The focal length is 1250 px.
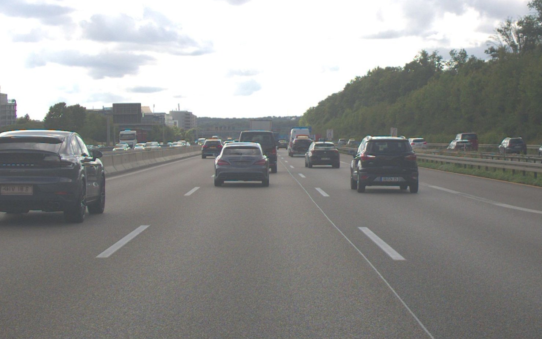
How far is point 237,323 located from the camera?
34.0ft

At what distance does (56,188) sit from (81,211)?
1115mm

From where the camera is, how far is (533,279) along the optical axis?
1377cm

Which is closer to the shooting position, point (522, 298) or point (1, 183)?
point (522, 298)

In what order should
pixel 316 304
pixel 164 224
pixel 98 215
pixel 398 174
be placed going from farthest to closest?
pixel 398 174 → pixel 98 215 → pixel 164 224 → pixel 316 304

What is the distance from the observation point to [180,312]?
10.9 m

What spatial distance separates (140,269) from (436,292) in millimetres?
3670

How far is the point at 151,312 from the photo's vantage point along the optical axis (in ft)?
35.9

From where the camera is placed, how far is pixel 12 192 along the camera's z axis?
2006cm

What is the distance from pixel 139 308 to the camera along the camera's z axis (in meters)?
11.1

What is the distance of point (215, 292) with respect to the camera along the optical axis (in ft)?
40.5

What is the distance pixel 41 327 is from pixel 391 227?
1202 cm

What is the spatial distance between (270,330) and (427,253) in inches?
274

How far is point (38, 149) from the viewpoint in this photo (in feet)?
66.2

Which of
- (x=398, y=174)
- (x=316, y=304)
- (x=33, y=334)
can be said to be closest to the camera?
(x=33, y=334)

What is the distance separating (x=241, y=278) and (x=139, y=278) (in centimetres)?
111

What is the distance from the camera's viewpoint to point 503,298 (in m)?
12.0

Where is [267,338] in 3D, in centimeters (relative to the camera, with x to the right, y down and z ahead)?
(-3, 127, 952)

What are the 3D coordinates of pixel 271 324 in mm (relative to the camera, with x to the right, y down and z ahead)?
(6, 1246, 10155)

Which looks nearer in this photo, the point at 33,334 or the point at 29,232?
the point at 33,334

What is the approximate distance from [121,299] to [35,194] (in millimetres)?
8511

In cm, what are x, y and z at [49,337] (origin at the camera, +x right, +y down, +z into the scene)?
(-166, 126, 946)

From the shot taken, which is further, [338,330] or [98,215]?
[98,215]
